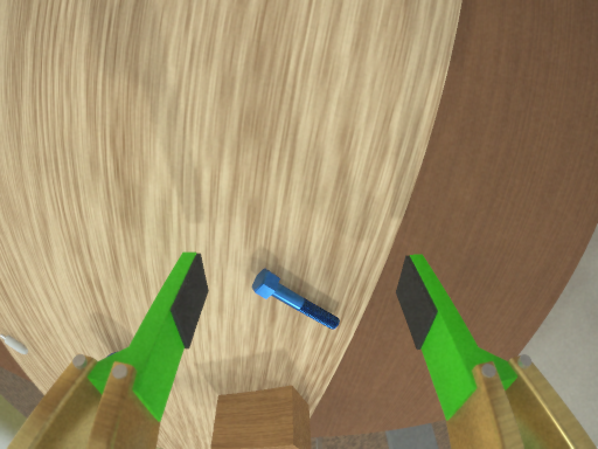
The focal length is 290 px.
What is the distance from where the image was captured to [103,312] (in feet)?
0.536

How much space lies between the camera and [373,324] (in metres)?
0.171

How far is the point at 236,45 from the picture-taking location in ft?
0.309

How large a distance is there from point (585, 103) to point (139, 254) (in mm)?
270

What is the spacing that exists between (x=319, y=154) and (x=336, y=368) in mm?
156

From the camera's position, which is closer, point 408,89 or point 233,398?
point 408,89

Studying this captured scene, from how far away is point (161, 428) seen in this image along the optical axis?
0.886ft

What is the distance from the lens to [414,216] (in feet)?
0.439

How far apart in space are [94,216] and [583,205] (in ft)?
1.004

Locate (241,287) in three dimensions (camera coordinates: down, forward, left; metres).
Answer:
(0.033, 0.151, 0.031)

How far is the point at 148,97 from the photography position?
102 mm

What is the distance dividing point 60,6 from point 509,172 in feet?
0.773

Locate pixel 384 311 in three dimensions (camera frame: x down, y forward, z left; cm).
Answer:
(5.3, 16.5, -5.2)

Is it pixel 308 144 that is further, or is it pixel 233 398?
pixel 233 398

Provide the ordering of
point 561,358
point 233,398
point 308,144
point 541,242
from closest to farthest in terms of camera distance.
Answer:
point 308,144 < point 541,242 < point 233,398 < point 561,358

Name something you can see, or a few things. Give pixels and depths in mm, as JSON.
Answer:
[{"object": "bolt", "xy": [272, 287], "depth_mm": 137}, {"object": "block", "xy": [262, 420], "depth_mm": 183}, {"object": "plug", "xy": [14, 344], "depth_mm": 187}]

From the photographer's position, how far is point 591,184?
125 mm

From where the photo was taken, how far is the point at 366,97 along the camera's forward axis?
0.106 meters
